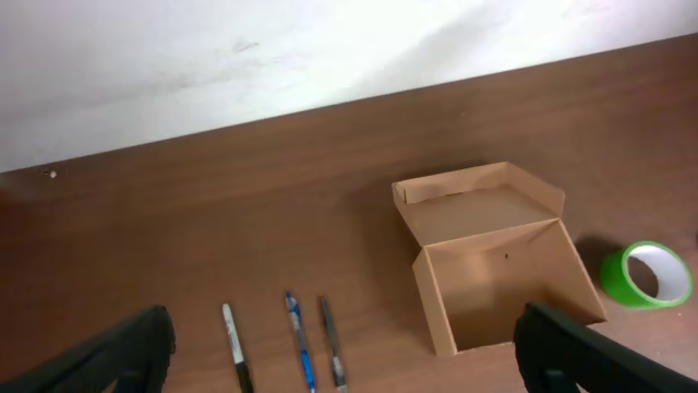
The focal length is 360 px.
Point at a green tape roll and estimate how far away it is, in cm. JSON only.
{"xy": [660, 258], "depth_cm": 51.0}
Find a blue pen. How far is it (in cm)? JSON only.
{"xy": [295, 310], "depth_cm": 52.8}
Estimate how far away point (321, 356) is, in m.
0.505
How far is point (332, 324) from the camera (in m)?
0.519
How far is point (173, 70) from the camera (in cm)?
53.3
